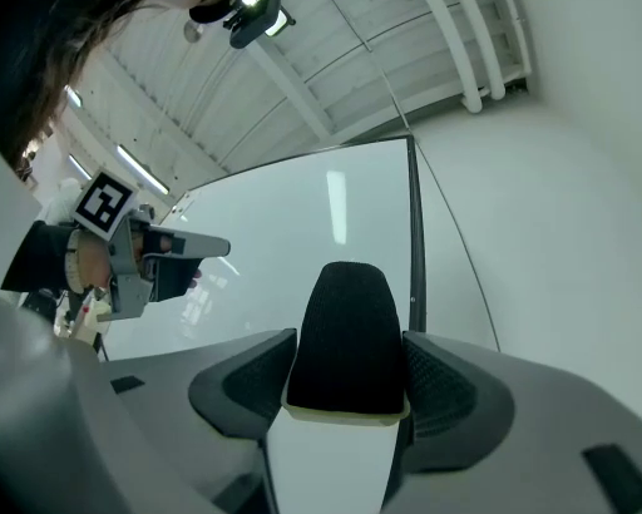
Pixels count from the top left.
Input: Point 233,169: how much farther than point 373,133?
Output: Estimated 1.01m.
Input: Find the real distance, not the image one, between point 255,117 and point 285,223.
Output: Best guess: 1.97m.
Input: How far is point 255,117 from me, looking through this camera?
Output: Estimated at 1.68m.
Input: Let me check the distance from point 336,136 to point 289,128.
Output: Roughly 0.62m.
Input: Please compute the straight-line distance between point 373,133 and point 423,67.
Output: approx 0.71m
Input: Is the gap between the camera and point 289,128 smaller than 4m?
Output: yep
